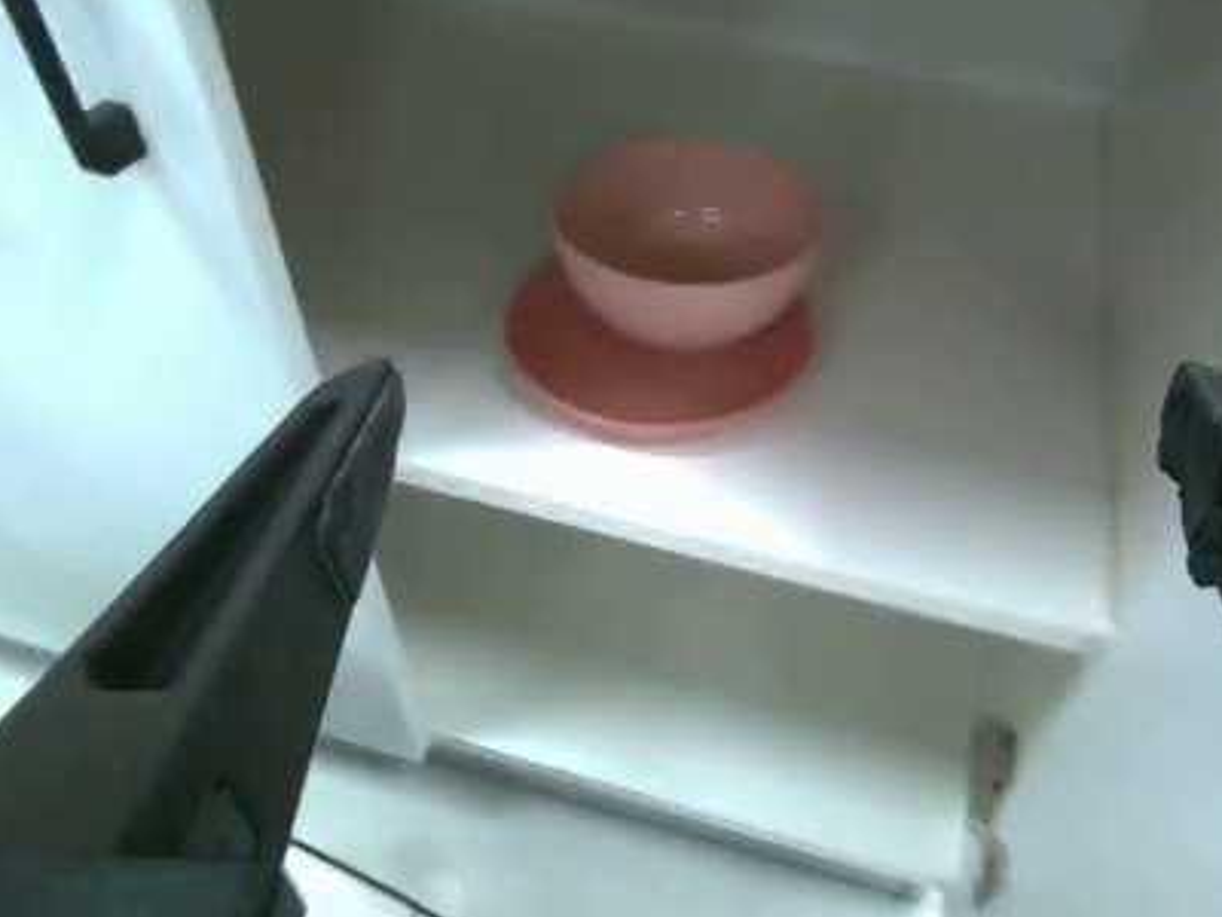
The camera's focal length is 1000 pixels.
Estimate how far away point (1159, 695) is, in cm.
39.9
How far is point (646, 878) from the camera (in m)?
0.742
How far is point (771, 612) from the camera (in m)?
0.745
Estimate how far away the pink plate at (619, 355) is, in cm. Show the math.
Real size ≈ 14.8 cm
Edge pixels: (506, 337), (790, 383)
Size in pixels = √((790 - 506)² + (383 - 337)²) = 288 px
Depth = focal length × real size / size in pixels = 1000 × 14.8 / 288 = 51.4 cm
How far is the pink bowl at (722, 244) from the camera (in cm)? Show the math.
Real size ≈ 12.9 cm
Edge pixels: (560, 244), (814, 244)
Size in pixels = 814 - 560 = 254 px
Depth = focal length × real size / size in pixels = 1000 × 12.9 / 254 = 50.8 cm
